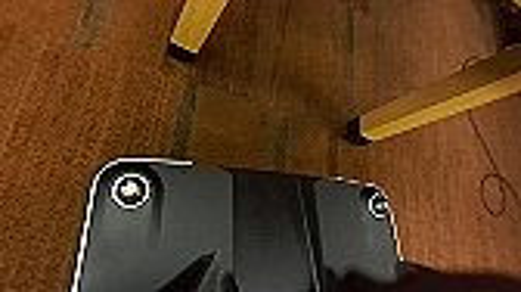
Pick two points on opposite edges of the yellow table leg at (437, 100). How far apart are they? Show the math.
Real span ≈ 9.2 cm
Edges: (431, 86), (443, 115)
Span in pixels = √((443 - 431)² + (115 - 86)²) = 31 px
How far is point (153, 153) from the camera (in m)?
0.751
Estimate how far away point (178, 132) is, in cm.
79.5
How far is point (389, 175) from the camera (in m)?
1.168
